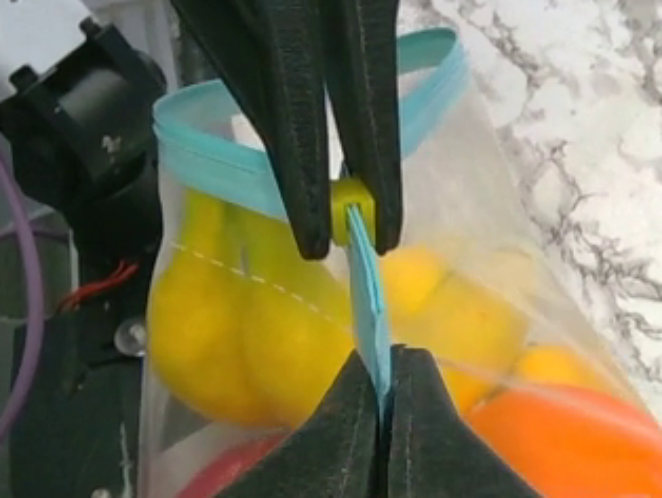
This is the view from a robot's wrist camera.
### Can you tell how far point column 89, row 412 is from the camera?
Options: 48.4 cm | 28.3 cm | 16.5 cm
48.4 cm

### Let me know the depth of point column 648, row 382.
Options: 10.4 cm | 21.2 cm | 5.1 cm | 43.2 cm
43.2 cm

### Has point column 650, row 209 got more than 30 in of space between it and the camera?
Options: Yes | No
No

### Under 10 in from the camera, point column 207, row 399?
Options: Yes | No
Yes

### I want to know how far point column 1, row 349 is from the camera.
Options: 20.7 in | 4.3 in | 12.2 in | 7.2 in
20.7 in

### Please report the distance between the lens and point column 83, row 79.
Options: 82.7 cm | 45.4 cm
45.4 cm

